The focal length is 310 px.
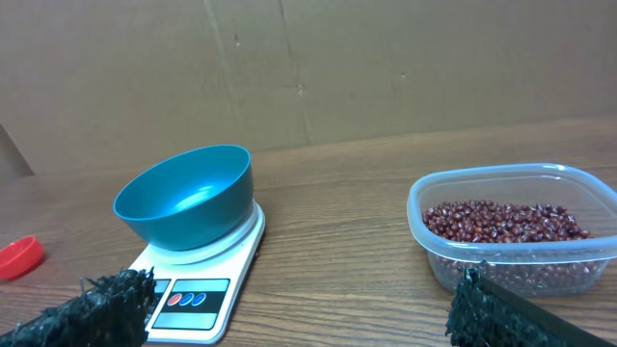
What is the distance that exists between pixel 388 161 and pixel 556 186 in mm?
248

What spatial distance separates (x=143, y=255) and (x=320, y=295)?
0.234 m

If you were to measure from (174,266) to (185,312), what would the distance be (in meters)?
0.070

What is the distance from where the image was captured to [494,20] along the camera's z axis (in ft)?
1.569

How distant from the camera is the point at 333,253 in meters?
0.357

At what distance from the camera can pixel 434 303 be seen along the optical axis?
27.7 centimetres

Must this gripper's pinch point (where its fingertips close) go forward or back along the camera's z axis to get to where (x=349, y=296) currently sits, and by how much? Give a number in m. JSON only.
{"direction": "forward", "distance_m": 0.208}

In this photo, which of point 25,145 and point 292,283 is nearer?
point 292,283

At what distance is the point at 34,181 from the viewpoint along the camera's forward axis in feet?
2.714

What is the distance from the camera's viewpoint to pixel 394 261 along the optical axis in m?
0.328

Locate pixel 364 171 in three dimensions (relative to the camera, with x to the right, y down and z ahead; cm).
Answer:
(9.5, -0.1, 50.5)

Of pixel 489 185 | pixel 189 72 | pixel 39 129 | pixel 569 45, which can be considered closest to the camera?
pixel 489 185

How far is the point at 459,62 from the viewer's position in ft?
1.695

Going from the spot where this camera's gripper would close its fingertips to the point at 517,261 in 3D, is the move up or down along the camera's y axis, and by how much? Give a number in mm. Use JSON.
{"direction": "down", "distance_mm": 29}

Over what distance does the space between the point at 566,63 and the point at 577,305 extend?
0.411 meters

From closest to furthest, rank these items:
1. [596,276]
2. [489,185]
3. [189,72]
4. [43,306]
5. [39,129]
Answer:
[596,276]
[489,185]
[43,306]
[189,72]
[39,129]

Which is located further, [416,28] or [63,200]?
[63,200]

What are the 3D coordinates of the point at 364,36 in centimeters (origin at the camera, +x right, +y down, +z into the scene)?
(9.9, -22.9, 52.8)

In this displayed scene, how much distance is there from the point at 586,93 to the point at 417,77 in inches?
10.39

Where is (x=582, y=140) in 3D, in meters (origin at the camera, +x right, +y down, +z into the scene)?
(0.401, -0.046, 0.450)

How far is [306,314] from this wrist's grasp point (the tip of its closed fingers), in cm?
22.4

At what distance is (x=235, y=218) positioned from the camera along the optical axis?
0.361 meters

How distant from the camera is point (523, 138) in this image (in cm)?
49.1

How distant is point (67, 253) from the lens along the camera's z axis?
47.8cm

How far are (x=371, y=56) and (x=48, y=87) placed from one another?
71.0 centimetres

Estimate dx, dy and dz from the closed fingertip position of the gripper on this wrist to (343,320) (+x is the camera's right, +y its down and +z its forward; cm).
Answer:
(3.4, 9.9, 18.6)

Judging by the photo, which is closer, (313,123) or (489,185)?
(489,185)
